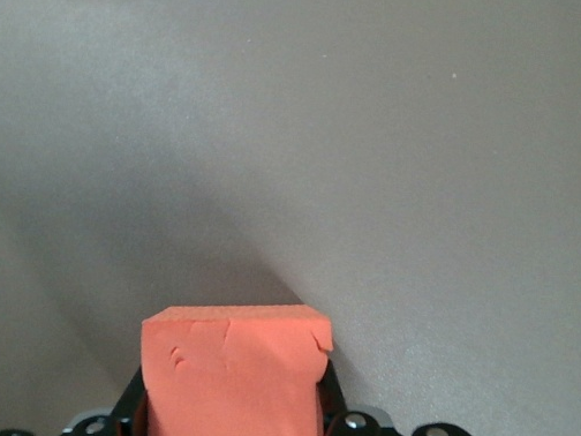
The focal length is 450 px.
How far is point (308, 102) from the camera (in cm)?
21.2
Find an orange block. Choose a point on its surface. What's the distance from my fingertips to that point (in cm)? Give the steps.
Where the fingertips would meet: pixel (237, 381), depth ~ 16.4 cm
Orange block: pixel (232, 373), depth ~ 13.5 cm
Forward = object depth - fingertip depth = 13.5 - 16.4 = -2.9 cm
Right of the fingertips ~ 0.0 cm
Down from the fingertips ~ -1.3 cm
Total distance = sqrt(forward**2 + right**2 + down**2) = sqrt((-2.9)**2 + 0.0**2 + (-1.3)**2) = 3.2 cm
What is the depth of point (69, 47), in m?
0.22
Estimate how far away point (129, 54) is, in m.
0.22
